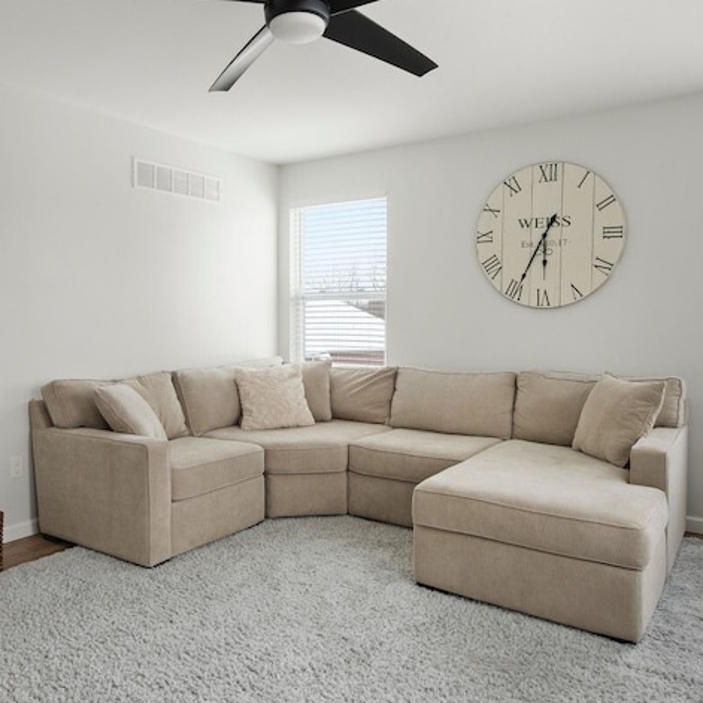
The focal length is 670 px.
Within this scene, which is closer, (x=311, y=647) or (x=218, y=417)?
(x=311, y=647)

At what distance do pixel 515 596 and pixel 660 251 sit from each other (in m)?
2.22

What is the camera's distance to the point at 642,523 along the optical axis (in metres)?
2.59

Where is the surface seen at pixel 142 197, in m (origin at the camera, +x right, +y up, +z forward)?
(-1.34, 0.99, 4.21)

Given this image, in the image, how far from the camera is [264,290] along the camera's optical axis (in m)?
5.34

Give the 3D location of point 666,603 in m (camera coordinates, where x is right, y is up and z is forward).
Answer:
(1.28, -1.03, 2.90)

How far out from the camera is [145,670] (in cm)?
228

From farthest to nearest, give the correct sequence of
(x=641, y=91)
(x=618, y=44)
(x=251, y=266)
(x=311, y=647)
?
(x=251, y=266) → (x=641, y=91) → (x=618, y=44) → (x=311, y=647)

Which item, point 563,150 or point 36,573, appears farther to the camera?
point 563,150

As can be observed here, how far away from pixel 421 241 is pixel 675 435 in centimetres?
212

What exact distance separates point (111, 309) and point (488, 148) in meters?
2.65

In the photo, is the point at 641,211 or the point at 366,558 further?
the point at 641,211

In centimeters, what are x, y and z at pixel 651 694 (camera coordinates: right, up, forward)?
(94, -107, 224)

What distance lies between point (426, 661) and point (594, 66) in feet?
9.23

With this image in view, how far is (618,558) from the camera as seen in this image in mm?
2570

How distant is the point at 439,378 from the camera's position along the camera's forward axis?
4423 mm

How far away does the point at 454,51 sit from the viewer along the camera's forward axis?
10.2 ft

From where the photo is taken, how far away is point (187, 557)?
10.8ft

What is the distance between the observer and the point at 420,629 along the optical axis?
2637 millimetres

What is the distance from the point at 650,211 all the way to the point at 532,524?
217cm

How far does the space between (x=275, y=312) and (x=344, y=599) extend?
9.74 feet

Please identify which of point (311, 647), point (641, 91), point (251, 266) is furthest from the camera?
point (251, 266)

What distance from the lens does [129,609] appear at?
2731mm
